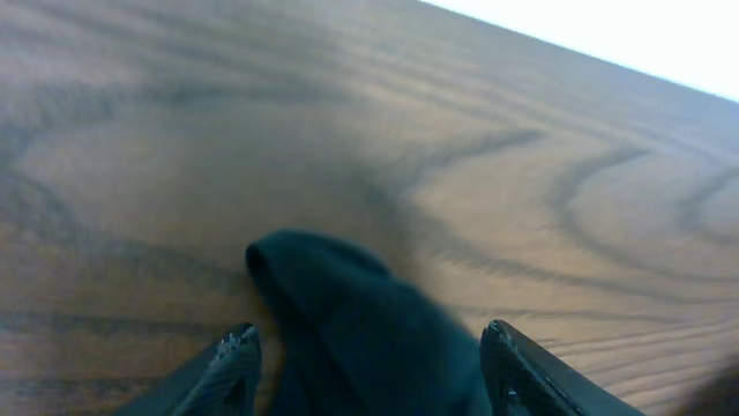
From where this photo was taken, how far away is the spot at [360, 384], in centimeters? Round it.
11 centimeters.
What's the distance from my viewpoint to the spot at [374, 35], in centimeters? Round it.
16 centimeters.
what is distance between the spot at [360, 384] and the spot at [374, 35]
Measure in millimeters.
138 millimeters.
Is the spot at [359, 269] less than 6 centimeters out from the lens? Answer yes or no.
No.
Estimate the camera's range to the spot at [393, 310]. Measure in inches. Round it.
5 inches.
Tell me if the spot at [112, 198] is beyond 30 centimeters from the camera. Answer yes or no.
No.
